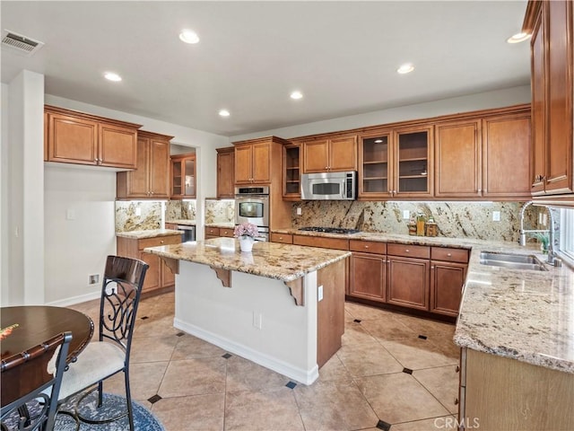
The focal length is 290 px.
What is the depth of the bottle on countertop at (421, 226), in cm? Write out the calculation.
Endpoints: (420, 214), (420, 236)
True size ≈ 29.1 cm
Apparent size = 236 - 214 = 22 px
Depth = focal length · true size / apparent size = 290 · 29.1 / 22 = 383.6 cm
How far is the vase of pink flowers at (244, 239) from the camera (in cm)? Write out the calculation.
Endpoints: (246, 222), (246, 252)
True size ≈ 27.4 cm
Apparent size = 252 - 222 = 30 px
Depth = focal length · true size / apparent size = 290 · 27.4 / 30 = 264.9 cm
